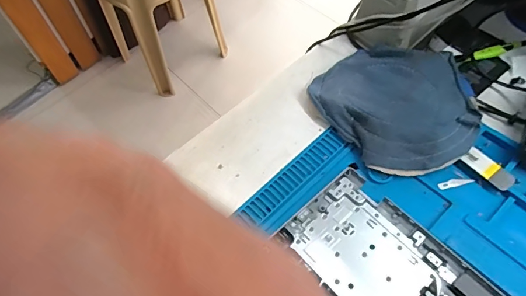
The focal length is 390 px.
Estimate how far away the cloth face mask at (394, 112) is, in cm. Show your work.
Opposite edges: (318, 113), (480, 113)
True size ≈ 17.5 cm
Size in pixels = 480 − 318 = 162 px
Distance = focal length × true size / size in pixels = 390 × 17.5 / 162 = 42.1 cm
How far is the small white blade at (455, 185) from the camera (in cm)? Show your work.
Opposite edges: (437, 187), (474, 180)
True size ≈ 3.6 cm
Size in pixels = √((474 − 437)² + (187 − 180)²) = 38 px
Distance = focal length × true size / size in pixels = 390 × 3.6 / 38 = 36.9 cm
